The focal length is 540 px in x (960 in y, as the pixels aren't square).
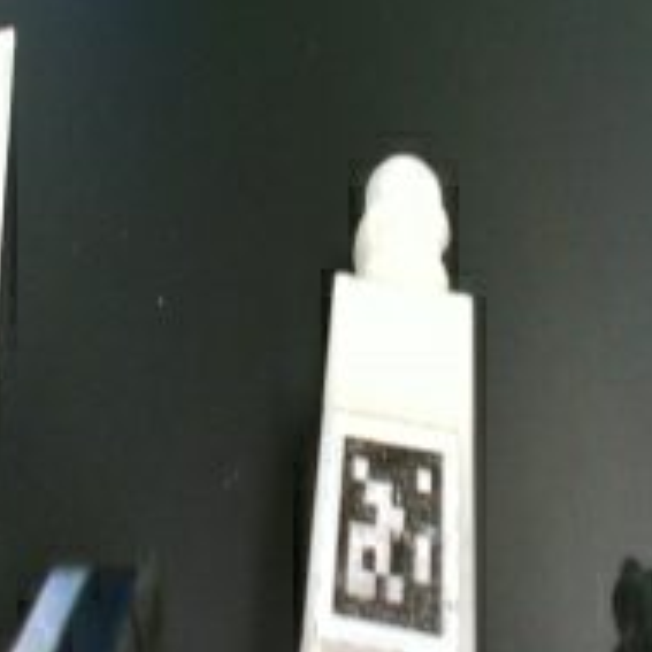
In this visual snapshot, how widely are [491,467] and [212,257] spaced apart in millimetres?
86

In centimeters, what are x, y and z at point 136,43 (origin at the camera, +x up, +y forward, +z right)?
(5.5, 19.2, -6.5)

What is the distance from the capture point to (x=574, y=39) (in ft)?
0.622

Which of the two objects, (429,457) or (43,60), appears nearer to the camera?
(429,457)

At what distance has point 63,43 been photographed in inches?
7.57

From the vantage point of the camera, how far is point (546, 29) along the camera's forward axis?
19.1 cm

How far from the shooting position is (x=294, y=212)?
16.8 centimetres

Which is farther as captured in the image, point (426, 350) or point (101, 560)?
point (101, 560)

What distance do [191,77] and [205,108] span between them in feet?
0.033

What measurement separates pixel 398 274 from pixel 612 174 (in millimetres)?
88

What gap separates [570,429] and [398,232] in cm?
5.7

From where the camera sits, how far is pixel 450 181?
17.0 cm

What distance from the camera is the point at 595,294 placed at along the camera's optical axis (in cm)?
15.6

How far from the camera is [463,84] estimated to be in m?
0.183

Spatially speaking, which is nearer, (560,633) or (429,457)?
(429,457)

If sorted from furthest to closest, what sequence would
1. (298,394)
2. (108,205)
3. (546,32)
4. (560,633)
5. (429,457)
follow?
1. (546,32)
2. (108,205)
3. (298,394)
4. (560,633)
5. (429,457)

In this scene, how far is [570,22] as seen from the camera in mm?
192

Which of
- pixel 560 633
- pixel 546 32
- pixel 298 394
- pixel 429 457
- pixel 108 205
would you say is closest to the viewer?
pixel 429 457

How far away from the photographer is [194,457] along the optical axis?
0.471 ft

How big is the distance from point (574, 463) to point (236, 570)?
0.289 feet

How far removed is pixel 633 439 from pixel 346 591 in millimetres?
89

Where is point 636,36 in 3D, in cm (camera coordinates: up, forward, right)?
(5.8, 19.0, 11.1)

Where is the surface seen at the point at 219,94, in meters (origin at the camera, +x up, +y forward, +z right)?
(0.043, 0.184, -0.036)
